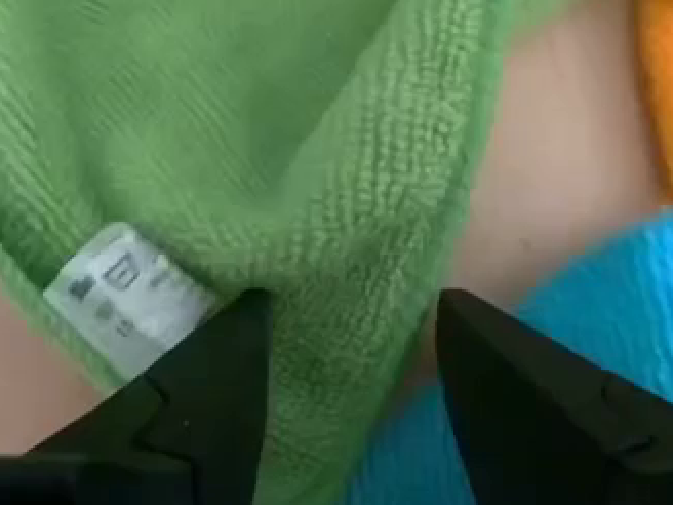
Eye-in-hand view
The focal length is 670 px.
Is the white label at (126,300) positioned to the left or right of the gripper in this frame? Use a full sentence.
The lateral correction needed for the white label at (126,300) is to the left.
